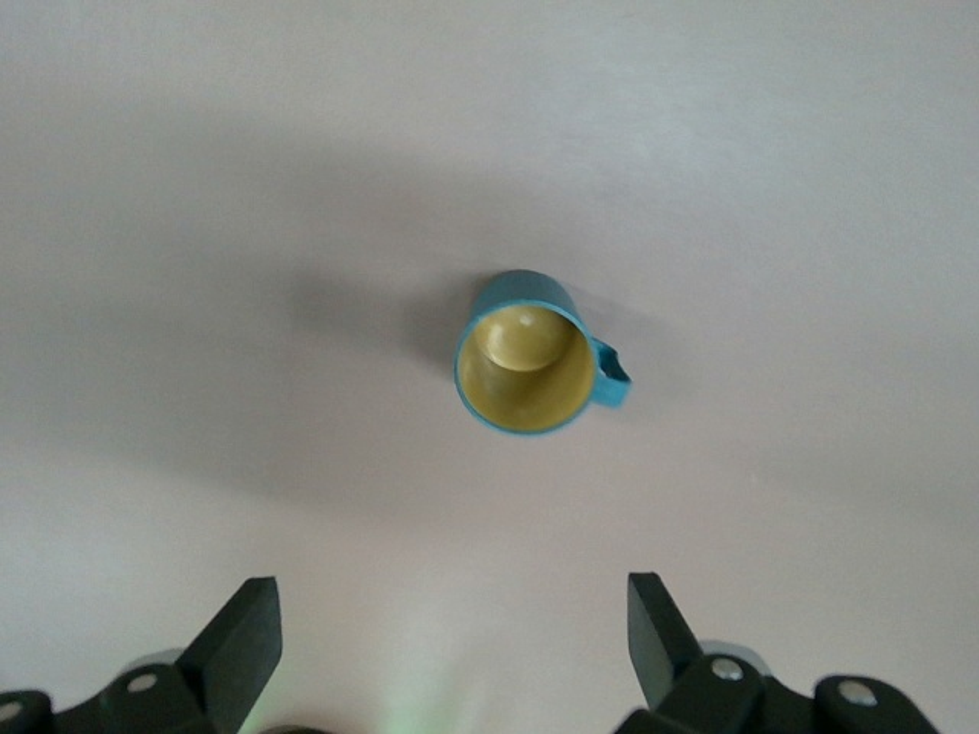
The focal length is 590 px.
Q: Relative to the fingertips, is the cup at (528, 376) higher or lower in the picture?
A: higher
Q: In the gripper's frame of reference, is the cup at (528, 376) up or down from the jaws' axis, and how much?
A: up: 2.6 cm
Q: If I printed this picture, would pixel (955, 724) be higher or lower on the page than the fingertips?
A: lower
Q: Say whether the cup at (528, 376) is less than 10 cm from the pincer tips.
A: no
